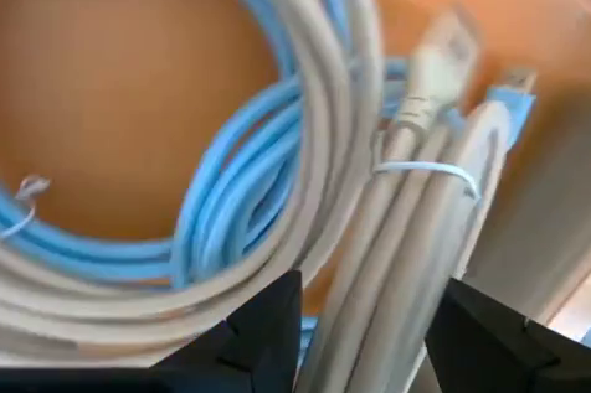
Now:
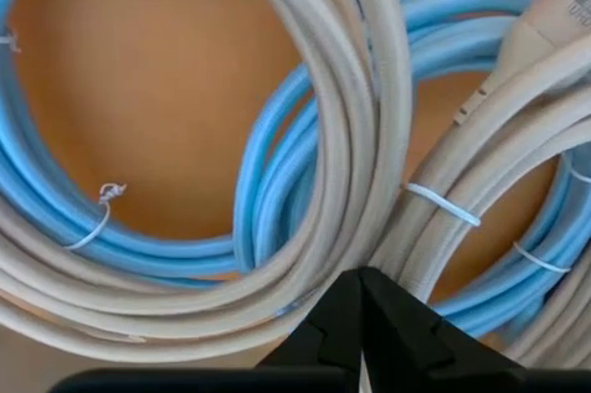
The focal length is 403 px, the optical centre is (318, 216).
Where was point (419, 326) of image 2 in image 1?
on the gripper
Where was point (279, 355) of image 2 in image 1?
on the gripper
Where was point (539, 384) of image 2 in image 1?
on the gripper
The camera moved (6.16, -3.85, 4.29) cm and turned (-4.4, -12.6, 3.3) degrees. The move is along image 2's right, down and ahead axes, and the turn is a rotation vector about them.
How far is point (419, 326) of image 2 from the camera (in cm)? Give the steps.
Same point in image 1: it moves with the camera, so can't triangulate
Estimated depth ≈ 7.1 cm
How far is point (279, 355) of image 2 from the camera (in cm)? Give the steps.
Same point in image 1: it moves with the camera, so can't triangulate
Estimated depth ≈ 6.2 cm
